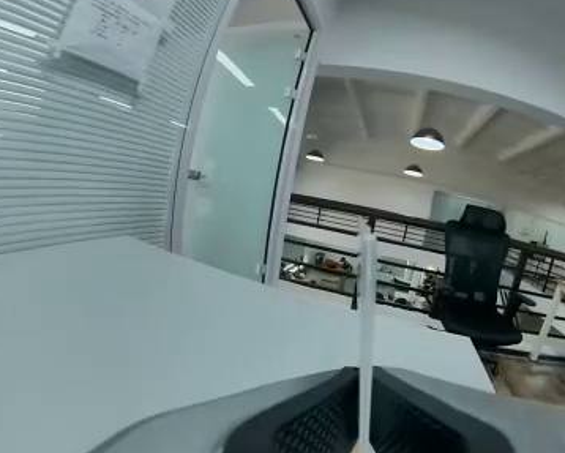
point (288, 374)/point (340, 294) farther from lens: Point (340, 294).
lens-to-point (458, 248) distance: 133.8 cm.
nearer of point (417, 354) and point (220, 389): Point (220, 389).
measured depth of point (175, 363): 26.7 cm.
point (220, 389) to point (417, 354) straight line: 28.7 cm.
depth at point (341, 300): 205.8 cm.
